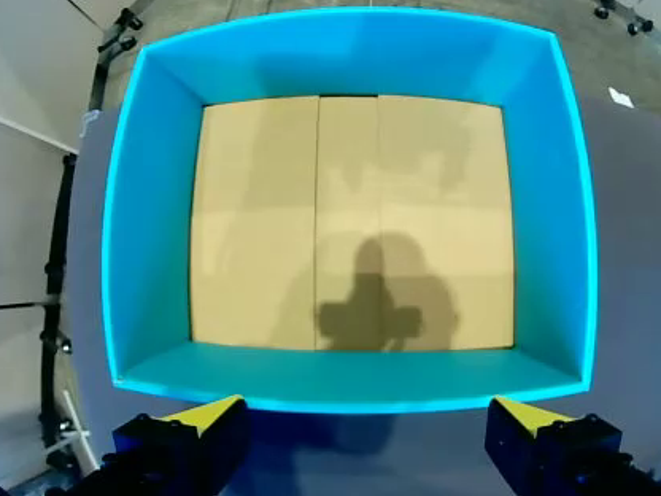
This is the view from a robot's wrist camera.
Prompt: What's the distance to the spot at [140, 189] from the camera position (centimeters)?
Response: about 26.9 cm

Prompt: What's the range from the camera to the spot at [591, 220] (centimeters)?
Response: about 18.9 cm

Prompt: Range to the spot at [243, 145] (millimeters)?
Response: about 362 mm

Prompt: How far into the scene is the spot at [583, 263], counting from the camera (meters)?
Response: about 0.192 m

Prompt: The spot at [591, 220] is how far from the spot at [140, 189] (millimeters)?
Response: about 370 mm

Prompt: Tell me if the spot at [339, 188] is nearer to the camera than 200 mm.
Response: no

